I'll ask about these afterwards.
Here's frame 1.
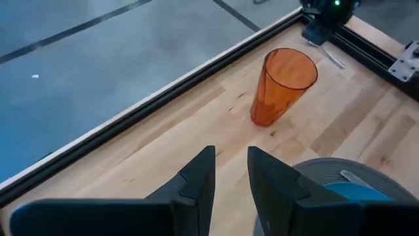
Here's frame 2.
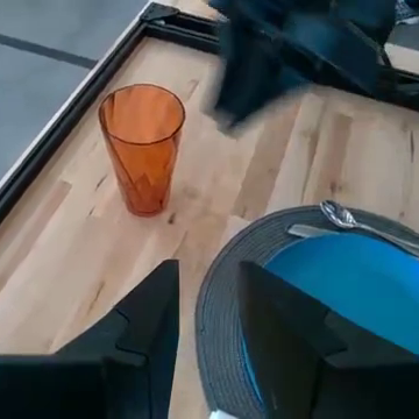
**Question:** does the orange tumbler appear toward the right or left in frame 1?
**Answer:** Right.

